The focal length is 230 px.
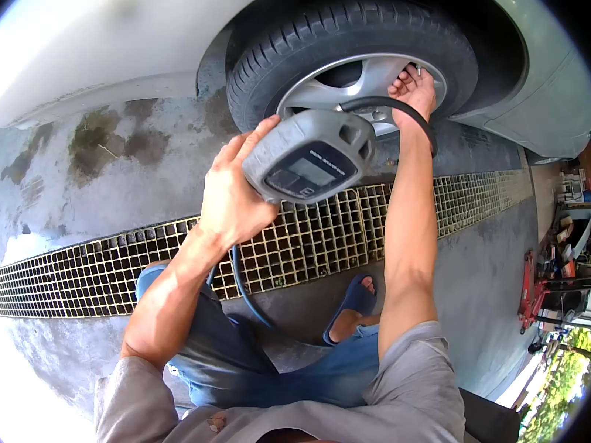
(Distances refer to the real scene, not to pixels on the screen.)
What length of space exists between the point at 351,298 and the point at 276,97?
26.09 inches

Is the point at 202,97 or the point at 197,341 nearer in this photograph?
the point at 197,341

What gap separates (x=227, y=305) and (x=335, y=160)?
2.035ft

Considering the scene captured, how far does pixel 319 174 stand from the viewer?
0.673ft

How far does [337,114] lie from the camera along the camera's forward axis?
153mm

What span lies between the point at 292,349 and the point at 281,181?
2.261 feet

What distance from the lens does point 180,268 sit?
0.763 ft

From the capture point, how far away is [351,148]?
0.172 m

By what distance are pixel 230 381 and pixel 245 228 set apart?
29.6 centimetres

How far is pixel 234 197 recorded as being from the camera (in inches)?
8.83

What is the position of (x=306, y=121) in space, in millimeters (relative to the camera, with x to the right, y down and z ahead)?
(9, -73, 154)

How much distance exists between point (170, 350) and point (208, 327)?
0.302ft

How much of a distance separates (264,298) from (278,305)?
54mm

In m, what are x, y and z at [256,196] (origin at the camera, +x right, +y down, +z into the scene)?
(-0.041, -0.027, 0.237)

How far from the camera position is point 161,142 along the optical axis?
0.606 meters

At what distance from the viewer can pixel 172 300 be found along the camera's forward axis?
0.763 feet

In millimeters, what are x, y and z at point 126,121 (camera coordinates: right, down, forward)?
(-571, -354, 562)

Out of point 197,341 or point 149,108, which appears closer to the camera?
point 197,341

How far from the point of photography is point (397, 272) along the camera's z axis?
311 millimetres

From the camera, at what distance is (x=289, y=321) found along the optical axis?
0.704 meters
